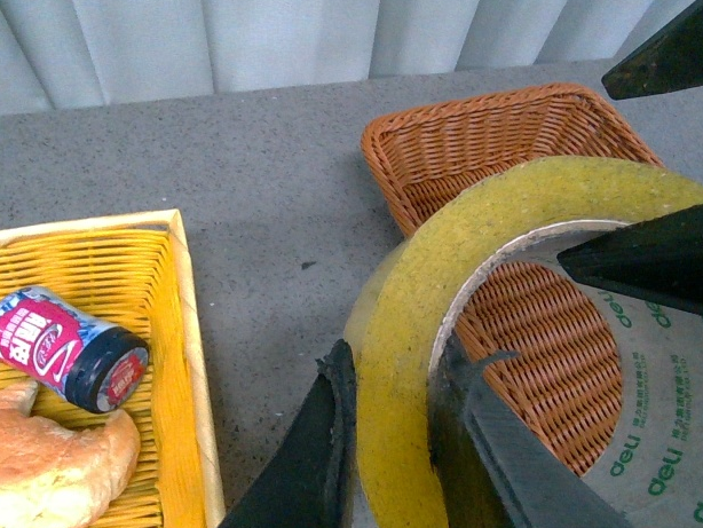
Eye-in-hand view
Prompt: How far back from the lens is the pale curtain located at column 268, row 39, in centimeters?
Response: 43.8 centimeters

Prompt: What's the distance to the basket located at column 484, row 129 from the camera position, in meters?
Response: 0.414 meters

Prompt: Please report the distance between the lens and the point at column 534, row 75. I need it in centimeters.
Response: 56.2 centimeters

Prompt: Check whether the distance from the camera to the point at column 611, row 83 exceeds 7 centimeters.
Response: Yes

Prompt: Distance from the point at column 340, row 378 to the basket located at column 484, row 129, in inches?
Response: 14.9 inches

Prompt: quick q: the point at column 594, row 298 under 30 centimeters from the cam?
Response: Yes

